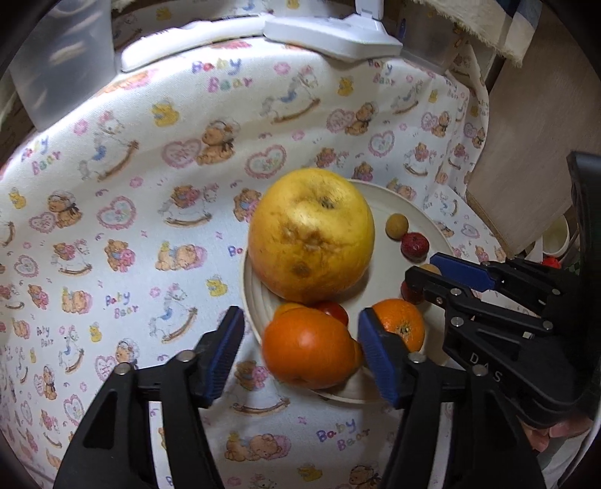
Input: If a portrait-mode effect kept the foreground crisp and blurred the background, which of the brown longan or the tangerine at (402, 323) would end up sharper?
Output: the tangerine
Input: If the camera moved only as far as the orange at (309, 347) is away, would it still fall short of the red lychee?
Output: yes
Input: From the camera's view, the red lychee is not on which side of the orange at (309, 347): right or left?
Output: left
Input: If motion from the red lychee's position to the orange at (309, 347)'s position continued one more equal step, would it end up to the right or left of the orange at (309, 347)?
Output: left
